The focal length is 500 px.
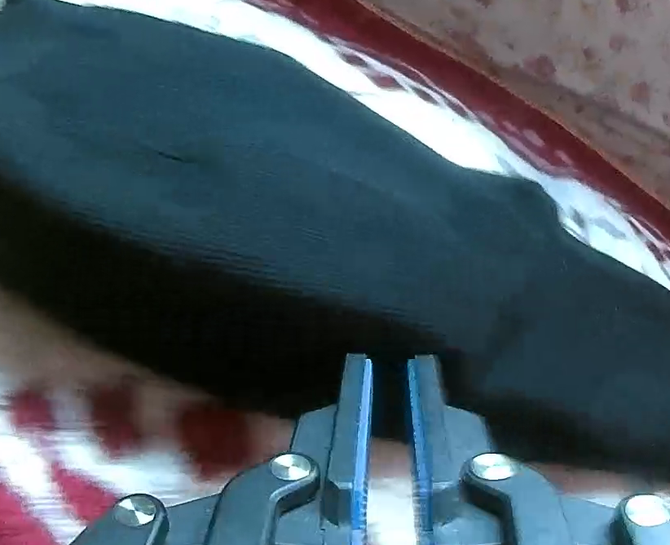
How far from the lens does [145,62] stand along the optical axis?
0.549 feet

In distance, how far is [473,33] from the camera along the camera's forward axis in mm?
423

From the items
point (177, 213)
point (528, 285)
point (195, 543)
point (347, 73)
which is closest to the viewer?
point (195, 543)

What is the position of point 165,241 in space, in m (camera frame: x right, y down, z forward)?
(-0.046, -0.008, 0.130)

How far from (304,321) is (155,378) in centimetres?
5.7

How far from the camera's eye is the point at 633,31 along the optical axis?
16.19 inches

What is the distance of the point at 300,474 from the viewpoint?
79mm

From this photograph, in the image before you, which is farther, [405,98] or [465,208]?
[405,98]

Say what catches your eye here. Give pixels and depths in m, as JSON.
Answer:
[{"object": "black pants", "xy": [248, 208], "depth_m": 0.145}]

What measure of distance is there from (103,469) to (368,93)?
0.262 meters

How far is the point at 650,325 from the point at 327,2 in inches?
14.16

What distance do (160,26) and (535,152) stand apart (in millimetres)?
306

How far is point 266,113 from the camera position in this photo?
17.5cm

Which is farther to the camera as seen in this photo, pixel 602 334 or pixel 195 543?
pixel 602 334

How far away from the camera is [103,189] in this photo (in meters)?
0.129

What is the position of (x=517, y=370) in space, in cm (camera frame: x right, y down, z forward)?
(6.8, 3.8, 17.8)

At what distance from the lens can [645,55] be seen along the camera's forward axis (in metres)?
0.418

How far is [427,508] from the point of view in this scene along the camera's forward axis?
0.075m
